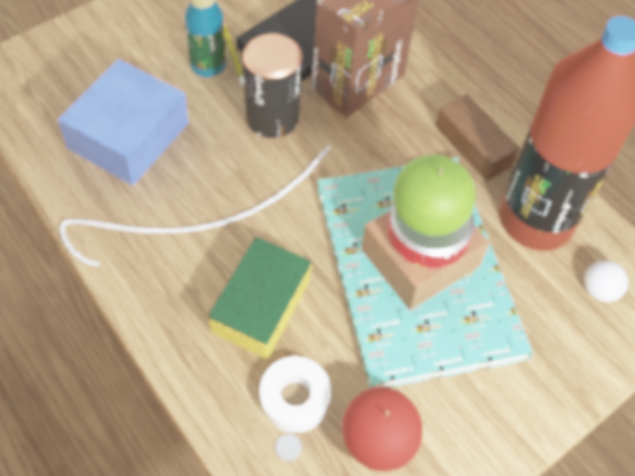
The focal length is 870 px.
How far does the can at column 272, row 85 sit from the bottle at column 575, row 139?
Answer:
13.1in
How far would I have to move to get from the point at column 480, row 273 to the point at column 412, row 166 in a straight line?
Answer:
7.2in
depth of the can at column 272, row 85
Answer:
37.7in
Please verify whether the lens is less than 30in from the point at column 495, row 69. (yes/no)
Answer:
No
From the camera's viewpoint, is the point at column 250, row 0 closer in than the bottle at column 575, row 139? (yes/no)
Answer:
No
How far off is the point at column 464, row 45 from whoever took this picture?
Answer:
80.1in
Distance between the point at column 451, row 124 and the point at column 250, row 0 please
Answer:
13.5in
